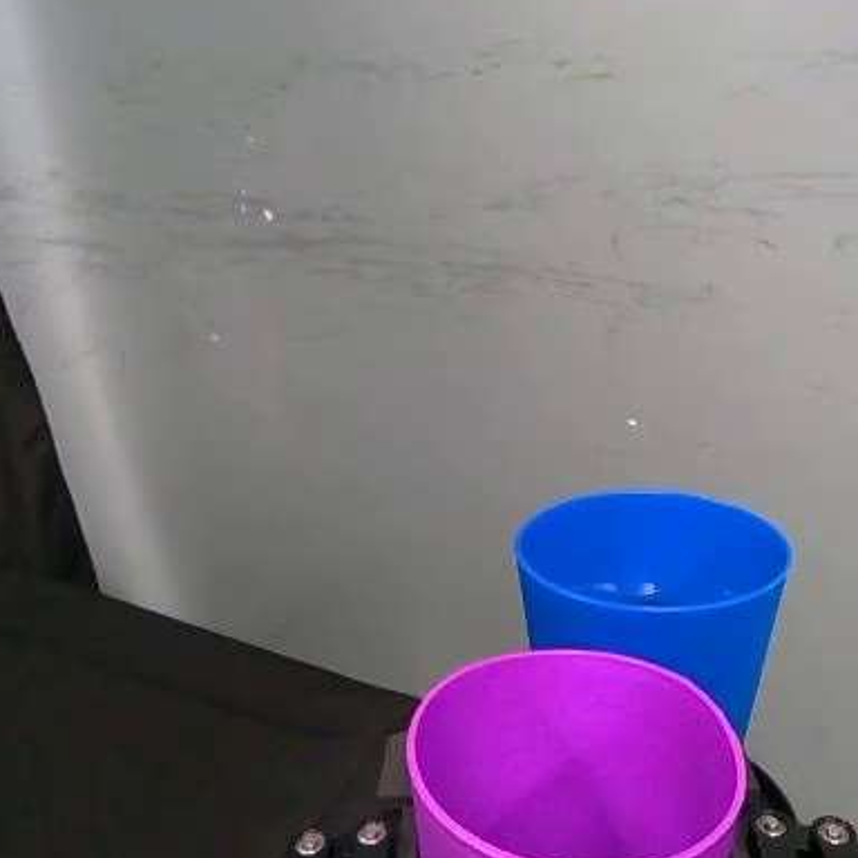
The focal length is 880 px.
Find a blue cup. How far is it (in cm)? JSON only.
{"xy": [655, 577], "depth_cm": 23.2}
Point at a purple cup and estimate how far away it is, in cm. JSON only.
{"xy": [568, 801], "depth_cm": 15.8}
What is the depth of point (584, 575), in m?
0.227
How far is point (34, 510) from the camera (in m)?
0.856
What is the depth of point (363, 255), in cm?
70.3
